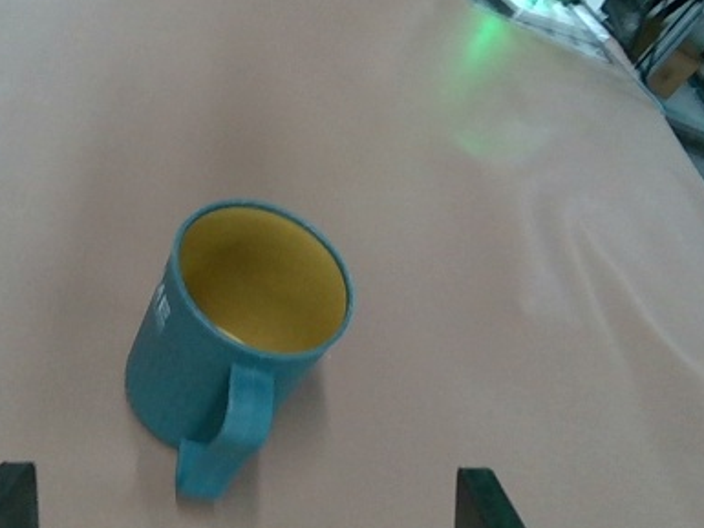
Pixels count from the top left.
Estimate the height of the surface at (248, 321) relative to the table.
Roughly 1.9 in.
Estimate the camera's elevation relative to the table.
Roughly 12.1 in.
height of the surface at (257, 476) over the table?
Roughly 0.0 in.
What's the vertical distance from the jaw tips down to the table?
Roughly 6.2 in.
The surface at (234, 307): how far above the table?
Roughly 2.0 in.
